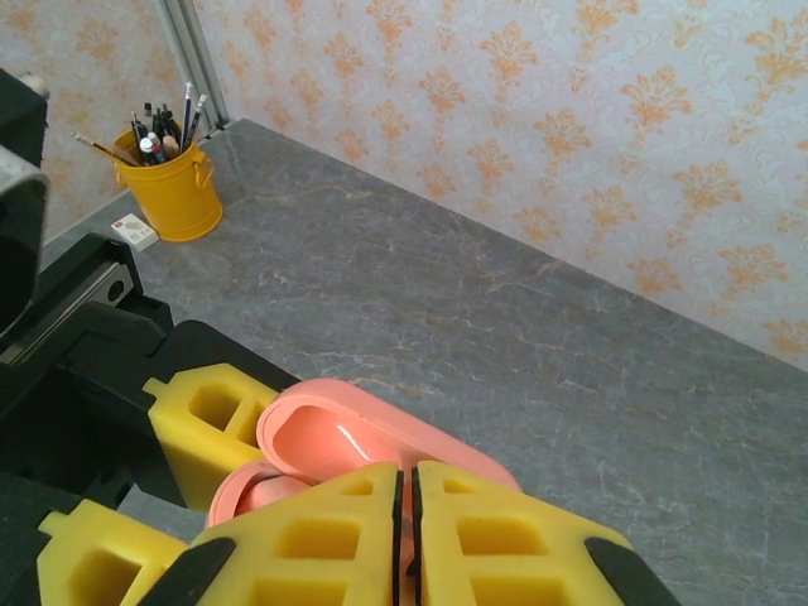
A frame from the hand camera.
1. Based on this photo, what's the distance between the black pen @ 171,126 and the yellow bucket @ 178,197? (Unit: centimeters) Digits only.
8.6
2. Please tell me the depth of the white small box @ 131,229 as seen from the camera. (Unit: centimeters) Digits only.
62.4
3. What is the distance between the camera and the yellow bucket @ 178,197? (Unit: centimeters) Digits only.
57.8
